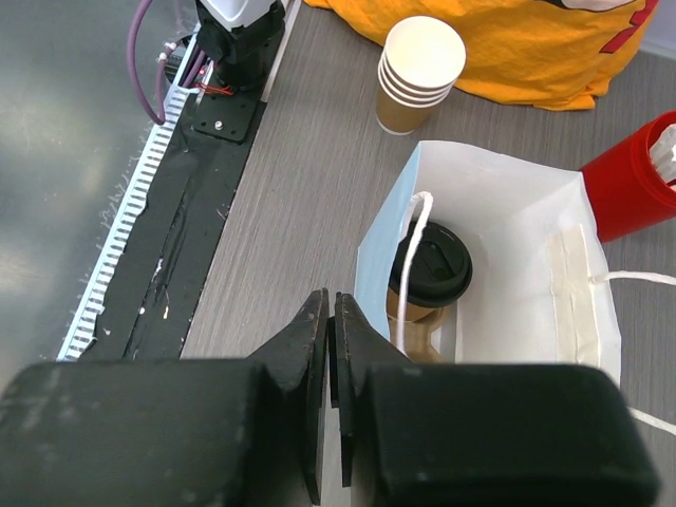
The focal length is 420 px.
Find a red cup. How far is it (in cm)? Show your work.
Position in the image: (632, 200)
Edges: (624, 140), (655, 223)
Apparent span = √((655 - 624)² + (223 - 140)²) = 89 px
Real span ≈ 9.9 cm
Depth = focal length × real span / apparent span = 420 × 9.9 / 89 = 46.7 cm
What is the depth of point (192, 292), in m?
0.490
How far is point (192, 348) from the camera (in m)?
0.475
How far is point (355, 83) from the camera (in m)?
0.576
